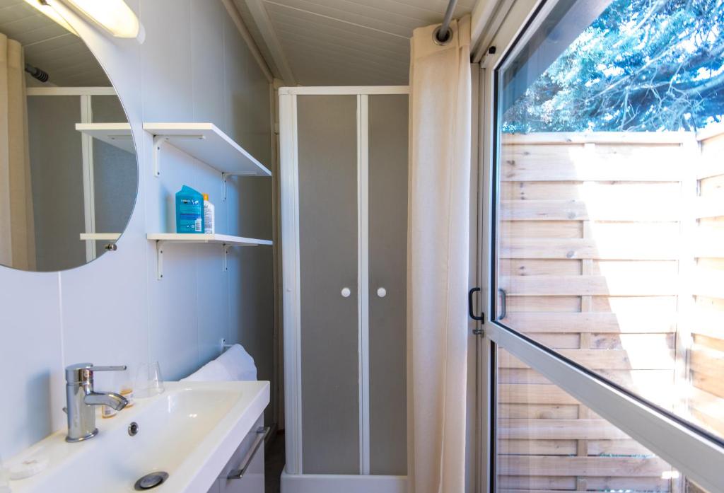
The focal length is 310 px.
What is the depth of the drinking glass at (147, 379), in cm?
98.9
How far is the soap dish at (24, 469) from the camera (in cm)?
62.2
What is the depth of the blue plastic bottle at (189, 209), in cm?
114.5
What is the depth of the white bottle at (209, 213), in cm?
122.2
